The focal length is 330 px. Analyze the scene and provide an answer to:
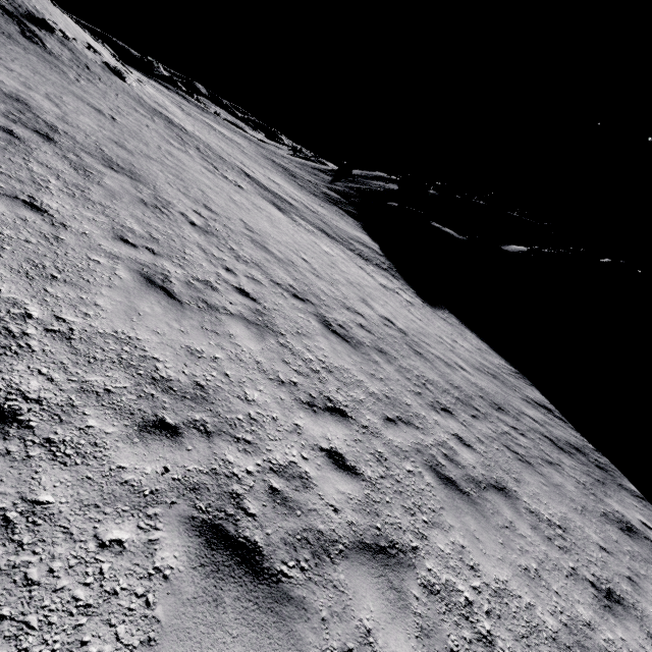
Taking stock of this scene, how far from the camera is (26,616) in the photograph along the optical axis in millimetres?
1877

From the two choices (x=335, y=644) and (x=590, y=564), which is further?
(x=590, y=564)

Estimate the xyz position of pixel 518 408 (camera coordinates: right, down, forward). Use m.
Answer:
(7.46, 3.18, 12.66)

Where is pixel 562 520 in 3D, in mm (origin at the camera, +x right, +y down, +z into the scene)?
(5083, 4165, 6996)

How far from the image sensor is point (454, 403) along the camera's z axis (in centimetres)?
909

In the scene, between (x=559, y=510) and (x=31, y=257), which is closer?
(x=31, y=257)

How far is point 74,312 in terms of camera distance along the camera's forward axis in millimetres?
3900

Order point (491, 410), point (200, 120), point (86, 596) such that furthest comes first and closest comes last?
point (200, 120) > point (491, 410) > point (86, 596)

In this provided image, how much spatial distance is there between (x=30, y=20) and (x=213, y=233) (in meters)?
20.5

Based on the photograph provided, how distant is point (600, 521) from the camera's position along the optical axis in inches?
315

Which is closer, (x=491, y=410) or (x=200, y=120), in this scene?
(x=491, y=410)

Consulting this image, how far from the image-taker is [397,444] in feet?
18.7

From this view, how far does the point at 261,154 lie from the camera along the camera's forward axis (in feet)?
139

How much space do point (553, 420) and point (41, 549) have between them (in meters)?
16.7

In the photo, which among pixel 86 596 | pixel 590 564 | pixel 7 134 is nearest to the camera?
pixel 86 596

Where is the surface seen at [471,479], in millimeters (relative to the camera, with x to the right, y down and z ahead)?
(2757, 2912, 6191)

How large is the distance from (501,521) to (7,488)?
6619mm

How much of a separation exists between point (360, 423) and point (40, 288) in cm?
480

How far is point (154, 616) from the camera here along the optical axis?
218cm

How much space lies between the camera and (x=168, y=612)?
7.34ft

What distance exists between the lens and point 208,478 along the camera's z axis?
3.19m

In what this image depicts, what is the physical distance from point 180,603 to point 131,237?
5.91 metres

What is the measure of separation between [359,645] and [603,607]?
5.25 meters
